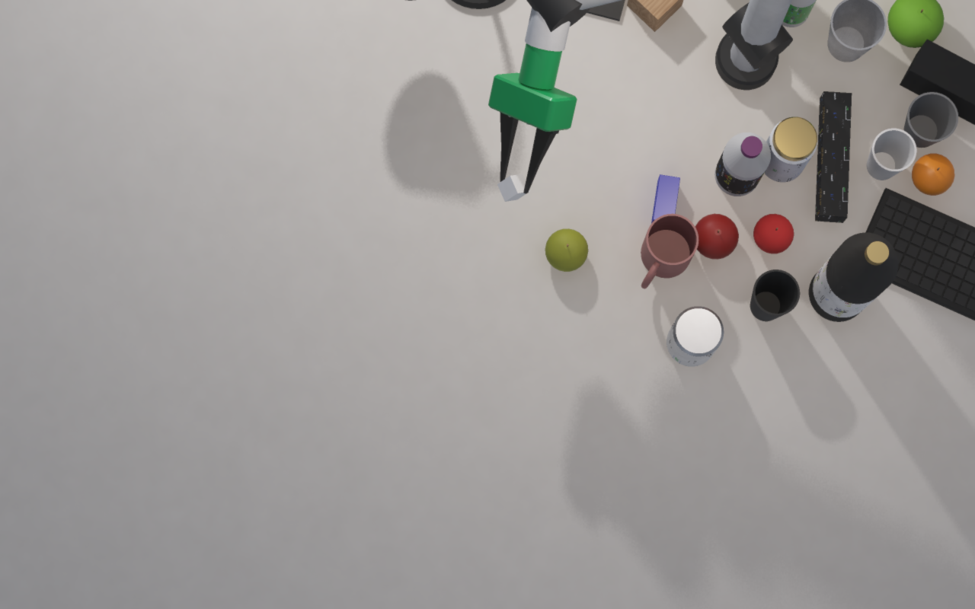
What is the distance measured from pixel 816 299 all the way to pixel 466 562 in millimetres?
647

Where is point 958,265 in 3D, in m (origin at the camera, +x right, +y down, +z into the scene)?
(0.708, -0.059, 2.990)

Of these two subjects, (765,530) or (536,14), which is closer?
(536,14)

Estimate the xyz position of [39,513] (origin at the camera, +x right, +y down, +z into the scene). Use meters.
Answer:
(-0.662, 0.309, 2.939)

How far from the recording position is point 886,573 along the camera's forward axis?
292.5 centimetres

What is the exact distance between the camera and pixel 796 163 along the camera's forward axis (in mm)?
2908

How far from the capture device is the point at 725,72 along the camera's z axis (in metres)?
3.02

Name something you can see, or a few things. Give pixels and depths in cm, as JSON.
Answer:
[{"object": "bottle", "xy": [853, 277], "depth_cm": 274.4}, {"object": "can", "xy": [695, 336], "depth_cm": 287.4}]

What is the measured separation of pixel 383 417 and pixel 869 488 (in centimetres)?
72.9

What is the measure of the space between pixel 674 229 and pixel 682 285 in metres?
0.09

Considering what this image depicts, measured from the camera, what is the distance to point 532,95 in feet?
8.82

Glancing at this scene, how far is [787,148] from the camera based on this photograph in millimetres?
2893

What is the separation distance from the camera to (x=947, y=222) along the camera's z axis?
2999mm

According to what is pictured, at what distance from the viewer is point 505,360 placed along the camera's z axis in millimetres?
2979

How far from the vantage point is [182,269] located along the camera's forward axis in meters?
3.00

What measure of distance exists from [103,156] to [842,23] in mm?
1148

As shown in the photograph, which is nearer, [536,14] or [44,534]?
[536,14]
